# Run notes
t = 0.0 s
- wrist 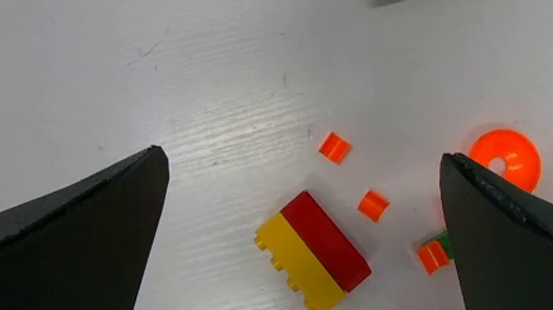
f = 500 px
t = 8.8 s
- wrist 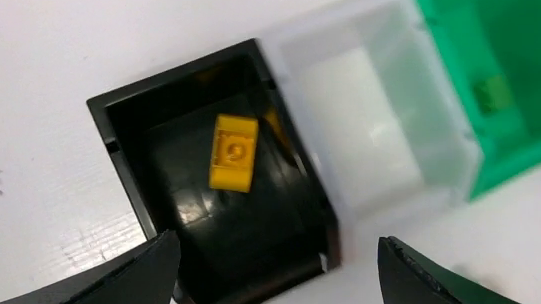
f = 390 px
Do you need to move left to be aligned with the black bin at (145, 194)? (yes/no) yes
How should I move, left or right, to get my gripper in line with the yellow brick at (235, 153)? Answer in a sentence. Relative to the gripper, the yellow brick at (235, 153) is on the left.
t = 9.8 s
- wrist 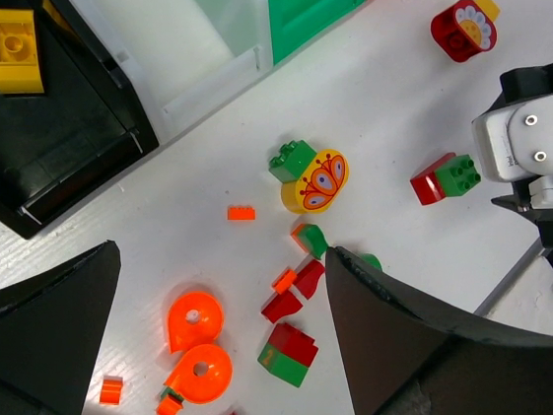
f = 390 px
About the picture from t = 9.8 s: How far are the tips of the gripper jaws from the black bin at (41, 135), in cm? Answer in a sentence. The black bin at (41, 135) sits 22.6 cm from the gripper's fingertips.
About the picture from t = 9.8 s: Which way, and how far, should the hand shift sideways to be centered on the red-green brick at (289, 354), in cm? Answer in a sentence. The TCP must translate sideways to align with the red-green brick at (289, 354), by 5.1 cm to the right.
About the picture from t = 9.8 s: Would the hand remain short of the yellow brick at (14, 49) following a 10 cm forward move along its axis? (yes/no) yes
